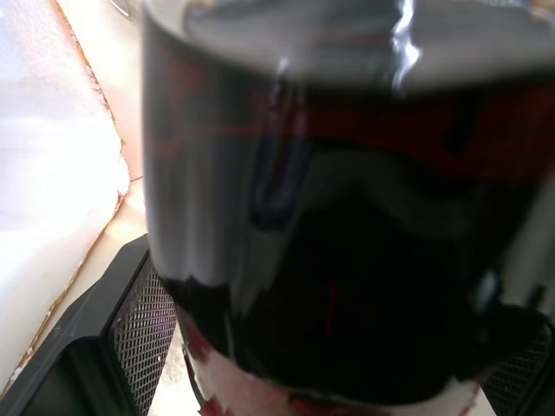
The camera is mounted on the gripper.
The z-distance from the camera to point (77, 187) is 167 millimetres.
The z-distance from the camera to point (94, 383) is 58 millimetres.
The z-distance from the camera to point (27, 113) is 140 millimetres.
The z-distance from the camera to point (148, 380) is 70 millimetres.
